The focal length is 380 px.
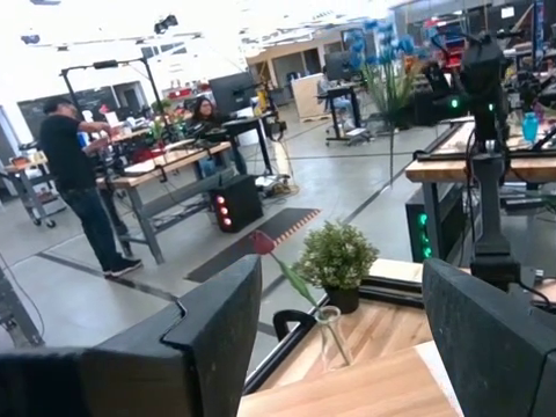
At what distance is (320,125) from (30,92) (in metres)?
3.99

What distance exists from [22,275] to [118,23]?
3345 millimetres

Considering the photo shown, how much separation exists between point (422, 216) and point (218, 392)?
2.32m

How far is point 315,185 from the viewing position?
15.155 ft

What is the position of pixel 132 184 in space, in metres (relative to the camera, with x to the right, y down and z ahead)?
(-1.271, -0.209, 3.442)

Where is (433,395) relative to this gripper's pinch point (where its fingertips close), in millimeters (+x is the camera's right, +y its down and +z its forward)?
(179, 220, 350)

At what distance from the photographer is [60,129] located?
3.30 metres

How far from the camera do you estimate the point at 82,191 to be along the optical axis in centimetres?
345.2

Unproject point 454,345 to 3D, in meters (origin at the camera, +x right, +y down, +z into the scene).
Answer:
(0.041, 0.032, 0.083)

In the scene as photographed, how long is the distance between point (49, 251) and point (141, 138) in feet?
7.05

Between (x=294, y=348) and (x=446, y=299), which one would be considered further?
(x=294, y=348)

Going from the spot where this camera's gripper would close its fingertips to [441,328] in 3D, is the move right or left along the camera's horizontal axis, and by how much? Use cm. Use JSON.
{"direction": "right", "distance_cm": 2.0}

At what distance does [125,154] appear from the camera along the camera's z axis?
12.256 ft

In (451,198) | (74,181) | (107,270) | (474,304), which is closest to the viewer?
(474,304)

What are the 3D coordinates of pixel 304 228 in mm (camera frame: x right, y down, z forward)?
(258, 194, 3581)

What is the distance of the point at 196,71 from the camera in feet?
17.70

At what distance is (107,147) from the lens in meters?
3.67

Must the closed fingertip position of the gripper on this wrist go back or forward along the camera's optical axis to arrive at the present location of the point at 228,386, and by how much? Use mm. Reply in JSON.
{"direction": "back", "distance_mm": 29}

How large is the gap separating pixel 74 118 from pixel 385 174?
3219 millimetres

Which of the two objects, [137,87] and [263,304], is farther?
[137,87]

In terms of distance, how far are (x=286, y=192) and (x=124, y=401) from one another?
4.61 metres

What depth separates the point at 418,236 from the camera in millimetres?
2307

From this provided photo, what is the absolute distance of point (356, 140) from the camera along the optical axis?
5.71 m

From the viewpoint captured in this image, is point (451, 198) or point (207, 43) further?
point (207, 43)

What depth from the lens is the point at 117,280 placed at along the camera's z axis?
3.58 metres

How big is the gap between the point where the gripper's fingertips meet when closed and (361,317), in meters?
0.81

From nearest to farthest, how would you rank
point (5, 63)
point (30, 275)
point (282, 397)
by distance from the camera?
point (282, 397) → point (30, 275) → point (5, 63)
